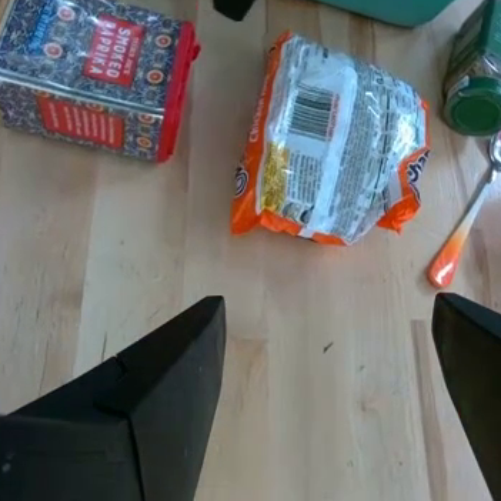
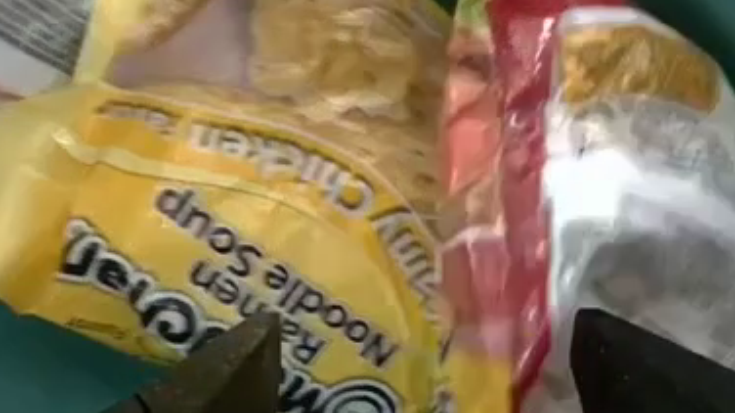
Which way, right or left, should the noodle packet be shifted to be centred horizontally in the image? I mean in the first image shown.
left
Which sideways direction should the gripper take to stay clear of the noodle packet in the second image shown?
right
